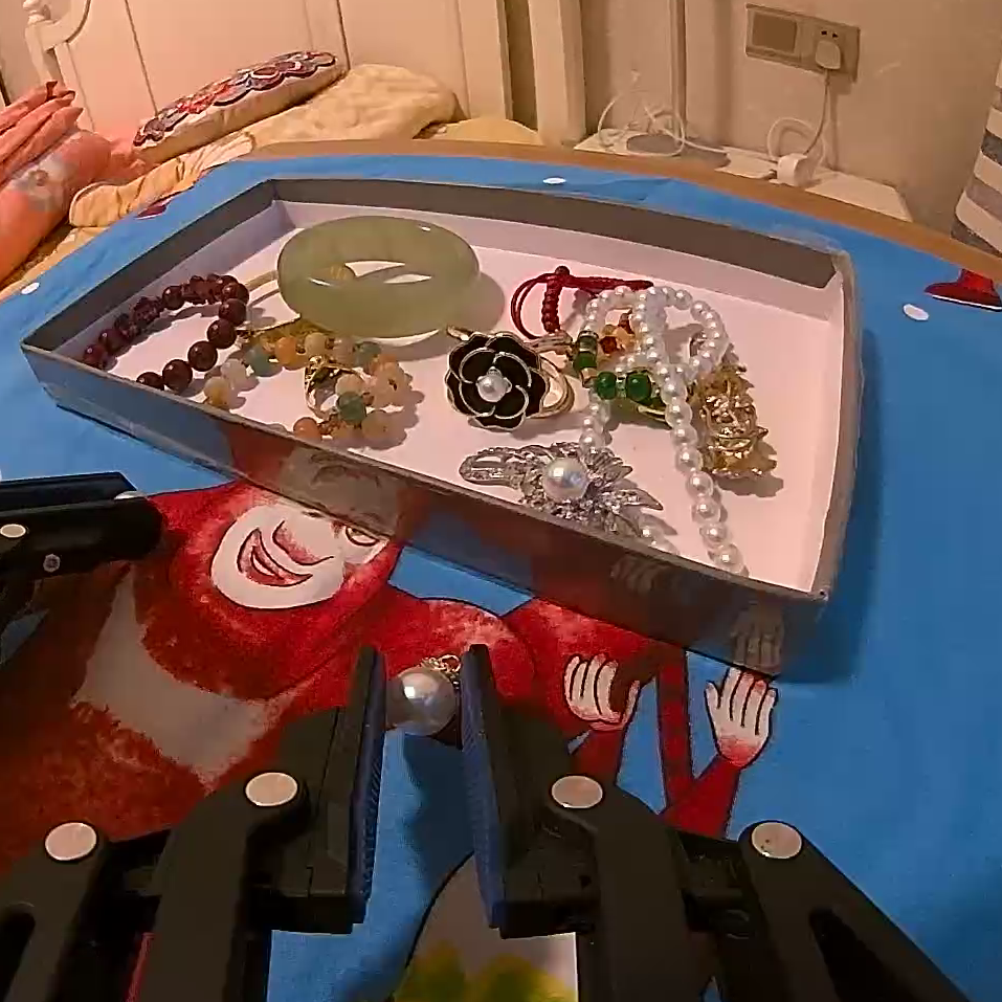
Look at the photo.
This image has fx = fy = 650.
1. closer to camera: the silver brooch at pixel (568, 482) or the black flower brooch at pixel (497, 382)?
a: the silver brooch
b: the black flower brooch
a
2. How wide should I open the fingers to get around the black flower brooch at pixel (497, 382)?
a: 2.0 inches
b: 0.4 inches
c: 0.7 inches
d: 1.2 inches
d
